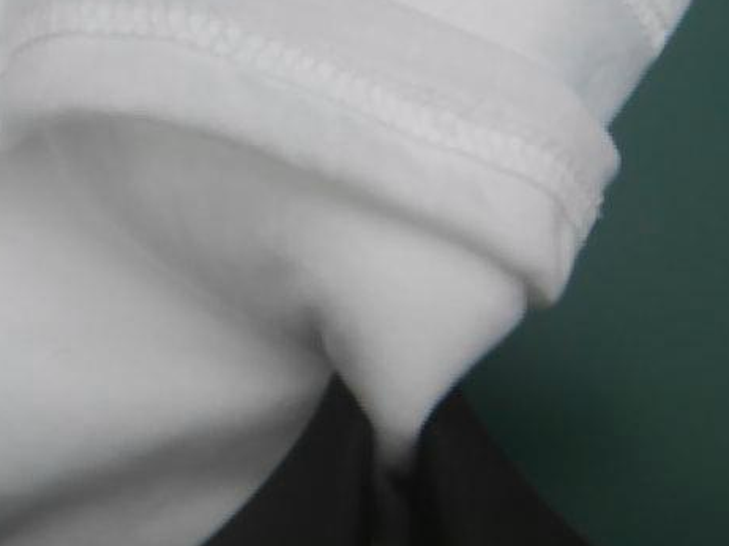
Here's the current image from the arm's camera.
Work out how far the point at column 521, row 545 is from the camera's viewpoint. Measure in mm. 76 mm
Looking at this photo, what's the depth of the point at column 322, row 281 (mm)? 109 mm
What's the range from the camera to the point at column 324, row 464 (mm)? 91 mm
Depth to the point at column 325, row 289, please. Measure in mm. 109 mm
Estimate how far from the lens the point at column 395, row 535 is. Measure in mm. 113 mm
Tell me the distance between the camera and the point at column 235, row 354. Measure in mm. 128 mm
